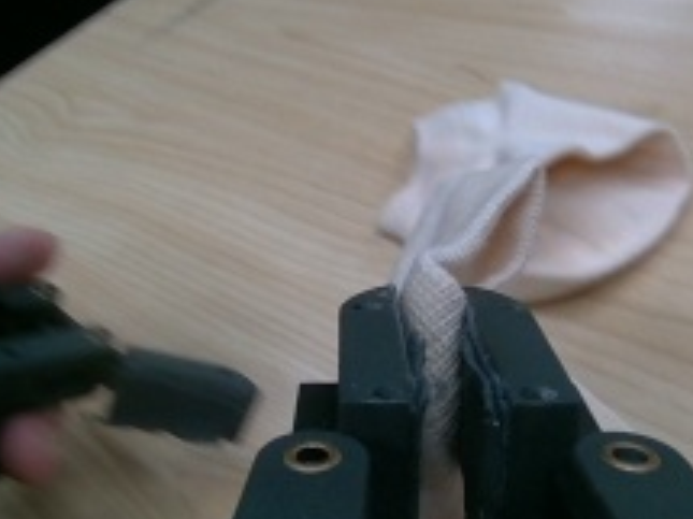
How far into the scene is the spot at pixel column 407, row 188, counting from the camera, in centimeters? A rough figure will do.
27 centimeters
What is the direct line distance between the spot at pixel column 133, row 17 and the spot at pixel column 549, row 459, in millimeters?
470 millimeters
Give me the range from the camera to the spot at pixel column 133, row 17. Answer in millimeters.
477 millimeters
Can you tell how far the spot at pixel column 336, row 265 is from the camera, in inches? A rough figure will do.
10 inches
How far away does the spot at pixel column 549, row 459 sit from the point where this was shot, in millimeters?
74 millimeters
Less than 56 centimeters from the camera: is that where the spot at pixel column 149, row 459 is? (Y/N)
Y
